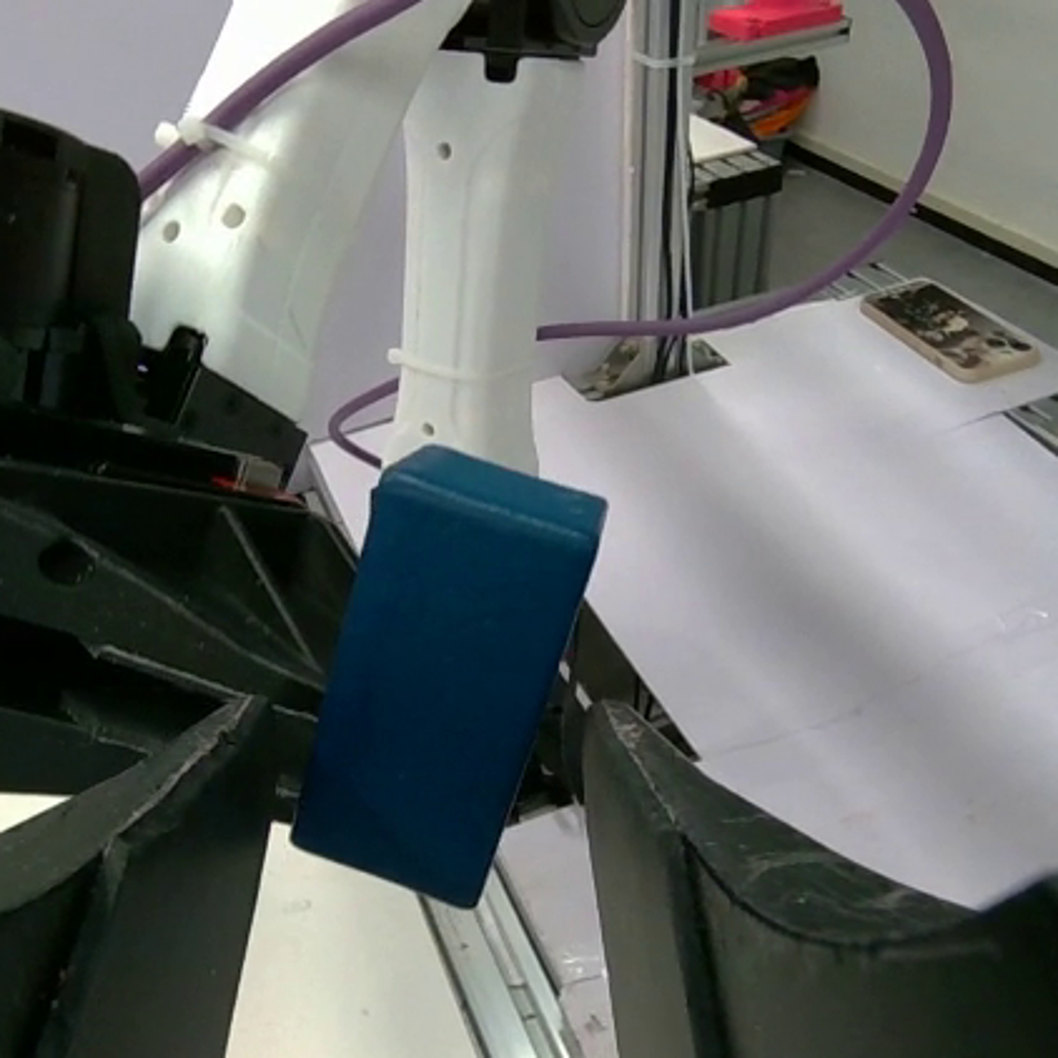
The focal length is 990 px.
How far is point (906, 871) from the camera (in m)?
0.478
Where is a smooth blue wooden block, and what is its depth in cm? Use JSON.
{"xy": [442, 673], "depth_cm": 13.6}
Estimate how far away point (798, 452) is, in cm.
73.6
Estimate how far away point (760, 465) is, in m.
0.729
